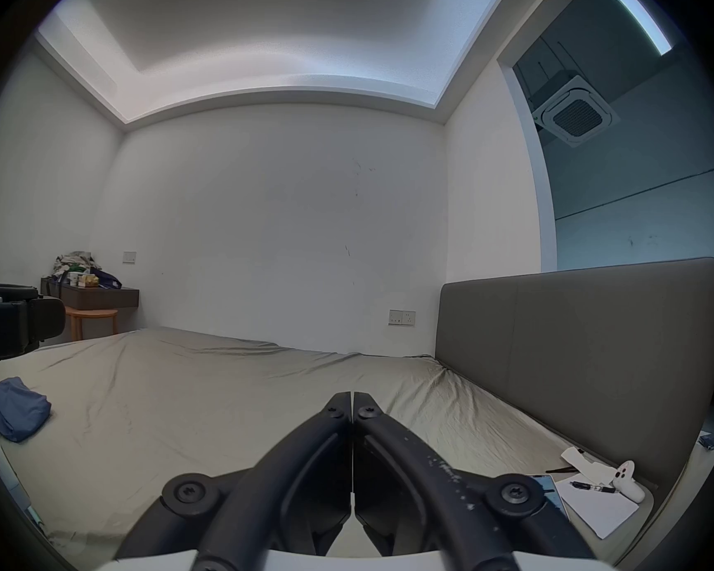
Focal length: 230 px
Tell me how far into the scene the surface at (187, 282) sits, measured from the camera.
1.37 m

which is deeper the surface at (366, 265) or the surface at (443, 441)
the surface at (366, 265)

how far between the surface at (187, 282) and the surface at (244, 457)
1.43 m

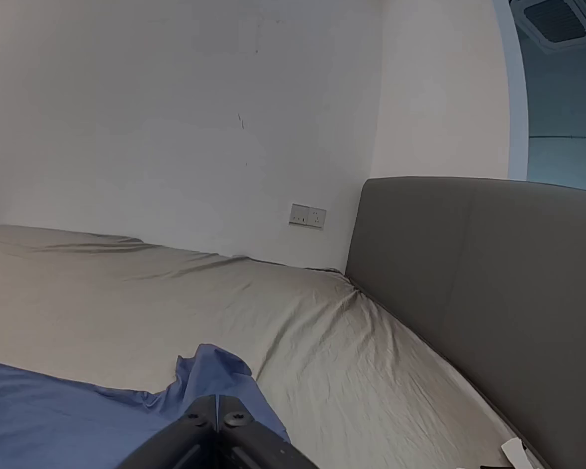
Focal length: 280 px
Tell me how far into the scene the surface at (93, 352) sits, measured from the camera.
0.37 m

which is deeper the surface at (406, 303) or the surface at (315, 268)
the surface at (315, 268)

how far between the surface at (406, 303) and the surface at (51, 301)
1.05 m

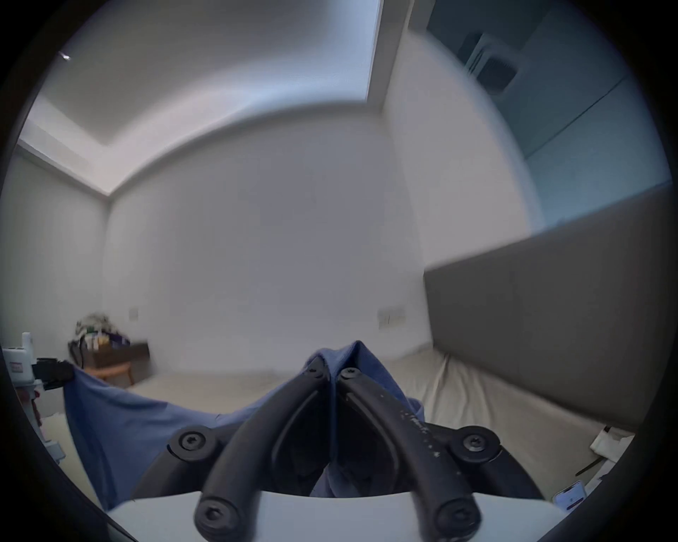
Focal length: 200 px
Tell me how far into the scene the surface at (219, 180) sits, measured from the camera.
1.32 m

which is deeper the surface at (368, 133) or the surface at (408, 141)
the surface at (368, 133)

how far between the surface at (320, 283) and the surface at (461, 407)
1.00 m

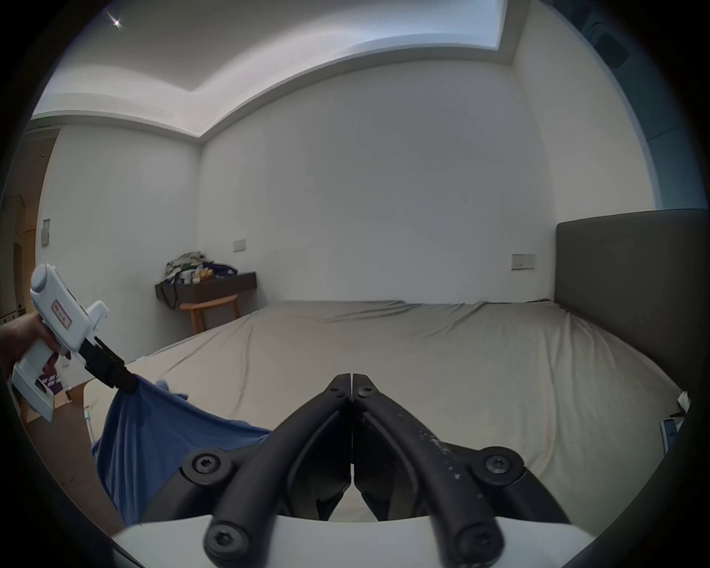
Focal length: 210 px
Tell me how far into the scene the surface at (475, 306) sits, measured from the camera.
1.09 m

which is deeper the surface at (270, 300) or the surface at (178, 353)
the surface at (270, 300)

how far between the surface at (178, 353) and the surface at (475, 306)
1.54 m

